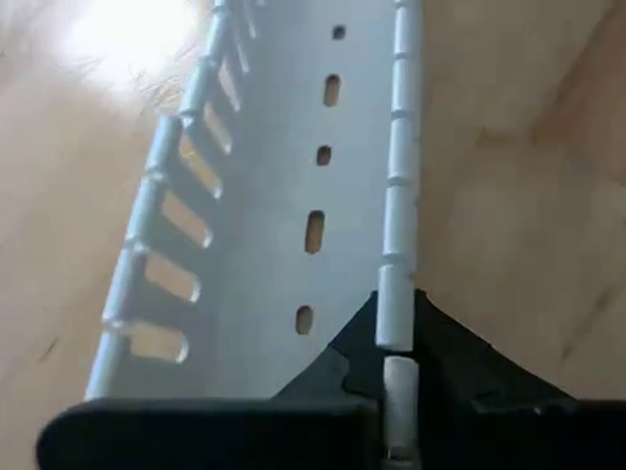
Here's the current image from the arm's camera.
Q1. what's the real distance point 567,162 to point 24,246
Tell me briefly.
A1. Straight-line distance, point 567,162 to point 24,246: 6.6 inches.

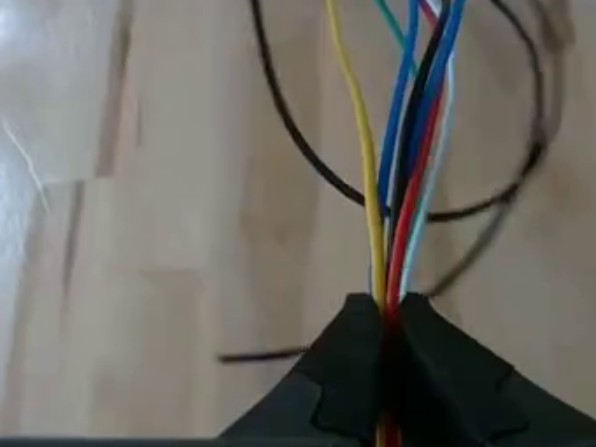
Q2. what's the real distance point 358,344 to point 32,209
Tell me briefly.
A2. Straight-line distance, point 358,344 to point 32,209: 8.2 inches.

